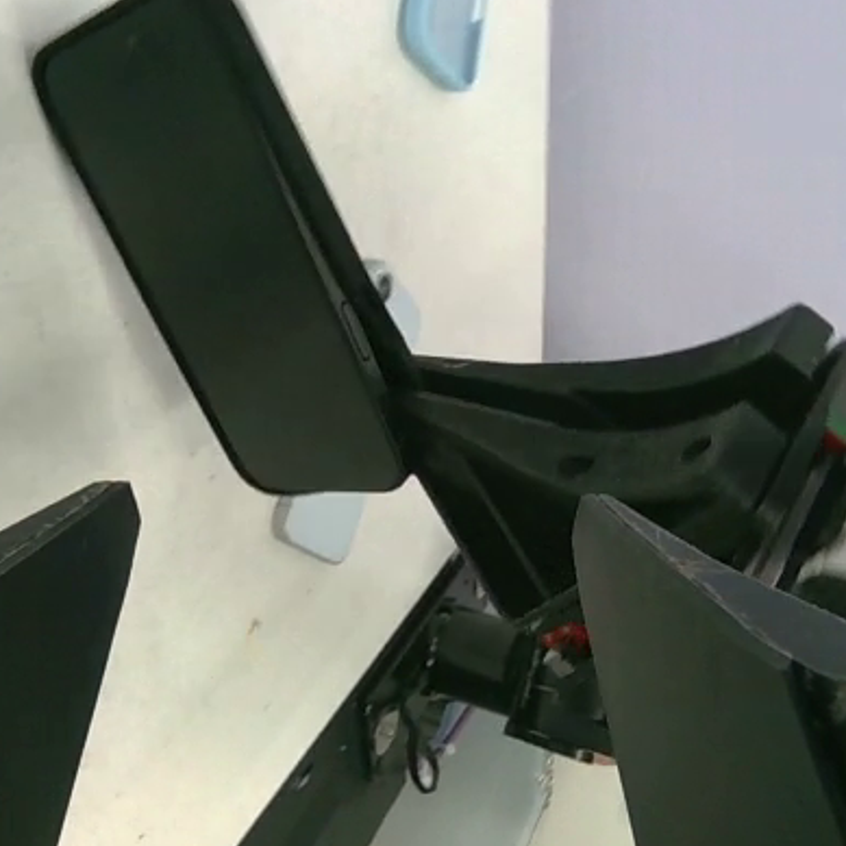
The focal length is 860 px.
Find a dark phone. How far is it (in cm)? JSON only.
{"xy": [151, 90], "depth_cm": 22.3}
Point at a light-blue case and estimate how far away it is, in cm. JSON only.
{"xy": [444, 3], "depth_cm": 44.7}
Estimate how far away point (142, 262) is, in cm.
26.0
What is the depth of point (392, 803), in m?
0.57
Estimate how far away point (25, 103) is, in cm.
23.8
